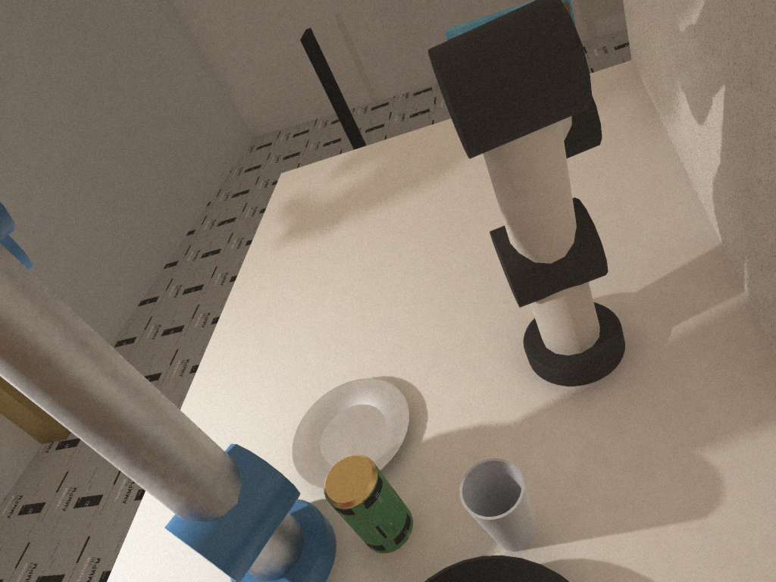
Q1. depth of the cup at x=495, y=498
A1. The cup at x=495, y=498 sits 68.4 cm from the camera.

Q2. Estimate how far the can at x=368, y=503 lies from the cup at x=495, y=498 in the physical scene.
A2. The distance from the cup at x=495, y=498 to the can at x=368, y=503 is 14.7 cm.

Q3. Which lies at the greater depth: the plate at x=350, y=427 or the point at x=580, y=333?
A3. Checking the plate at x=350, y=427 against the point at x=580, y=333, the farther from the camera turns out to be the plate at x=350, y=427.

Q4. What's the camera depth reading for the can at x=368, y=503?
A4. The range from the camera to the can at x=368, y=503 is 65.8 cm.

Q5. Please report the distance between the lens and the point at x=511, y=300.
A5. The point at x=511, y=300 lies at roughly 95.2 cm from the camera.

Q6. Please compute the straight-line distance between the point at x=399, y=502 and the plate at x=350, y=427.
A6. Between the point at x=399, y=502 and the plate at x=350, y=427, the distance is 19.3 cm.

Q7. How far away does the point at x=535, y=4 sit from the point where this was shot?
A7. The image puts the point at x=535, y=4 at a depth of 48.3 cm.

